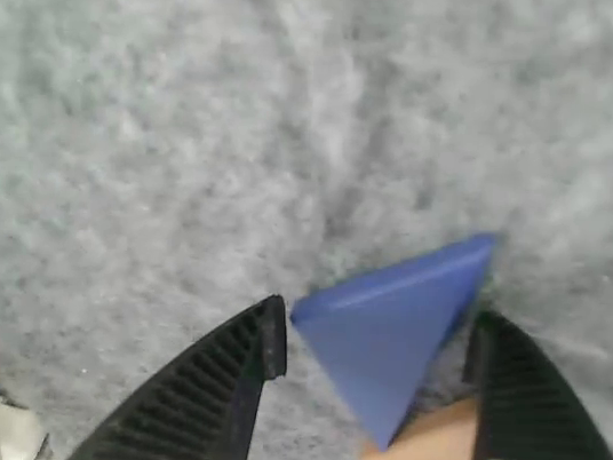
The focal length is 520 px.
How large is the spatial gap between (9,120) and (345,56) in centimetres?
8.0

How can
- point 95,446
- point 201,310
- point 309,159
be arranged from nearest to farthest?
point 95,446, point 309,159, point 201,310

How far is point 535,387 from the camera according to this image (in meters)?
0.093

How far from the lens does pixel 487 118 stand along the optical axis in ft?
0.304

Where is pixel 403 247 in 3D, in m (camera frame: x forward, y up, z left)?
(0.111, -0.004, -0.021)

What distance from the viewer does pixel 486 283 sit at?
0.111 m

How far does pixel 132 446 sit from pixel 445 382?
0.256 feet

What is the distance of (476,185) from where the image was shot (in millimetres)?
100

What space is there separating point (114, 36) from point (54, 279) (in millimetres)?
75

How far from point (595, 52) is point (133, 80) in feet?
0.277

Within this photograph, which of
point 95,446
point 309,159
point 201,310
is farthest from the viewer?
point 201,310

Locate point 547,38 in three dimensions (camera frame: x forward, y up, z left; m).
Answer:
(0.084, 0.031, -0.039)

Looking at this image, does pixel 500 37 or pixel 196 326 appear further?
pixel 196 326

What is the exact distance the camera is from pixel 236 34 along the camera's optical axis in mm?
96

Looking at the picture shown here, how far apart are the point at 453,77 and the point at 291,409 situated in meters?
0.102

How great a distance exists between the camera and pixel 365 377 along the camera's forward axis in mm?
126

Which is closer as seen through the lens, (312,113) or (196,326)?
(312,113)

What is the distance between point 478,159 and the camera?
9.7 centimetres

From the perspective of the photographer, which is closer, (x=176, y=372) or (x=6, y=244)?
(x=176, y=372)

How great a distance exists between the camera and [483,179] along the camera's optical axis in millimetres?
99

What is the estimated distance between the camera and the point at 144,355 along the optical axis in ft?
0.502

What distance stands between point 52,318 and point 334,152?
104 mm

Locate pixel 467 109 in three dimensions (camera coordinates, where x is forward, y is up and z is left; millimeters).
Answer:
(93, 21, -29)
